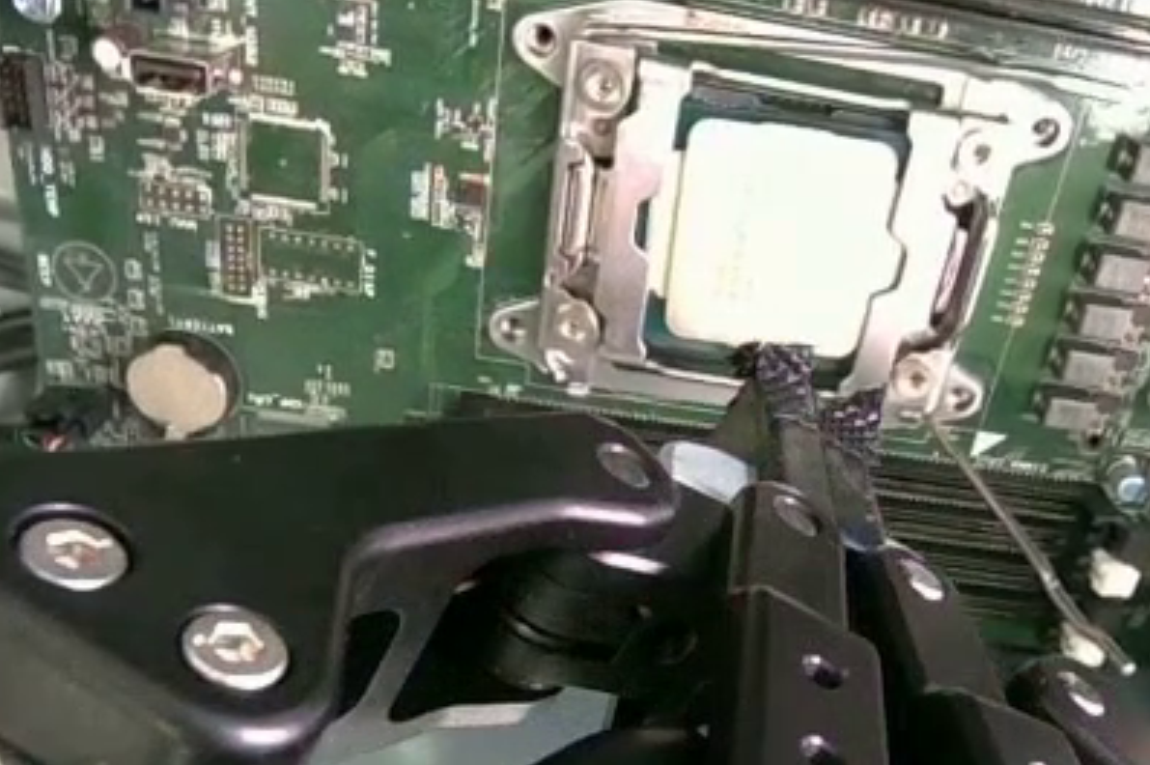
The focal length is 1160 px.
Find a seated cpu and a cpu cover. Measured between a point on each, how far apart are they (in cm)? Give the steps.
Seated cpu: at (777, 233), depth ≈ 21.4 cm
Cpu cover: at (595, 207), depth ≈ 21.4 cm
Gap across the image ≈ 3.4 cm
Depth gap = 21.4 − 21.4 = 0.0 cm
Total distance = √(gap across the image² + depth gap²) = √(3.4² + 0.0²) = 3.4 cm
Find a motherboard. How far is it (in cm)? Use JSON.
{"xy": [302, 175], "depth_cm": 21.6}
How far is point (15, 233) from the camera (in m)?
0.237
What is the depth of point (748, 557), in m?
0.108
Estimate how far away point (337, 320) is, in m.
0.231
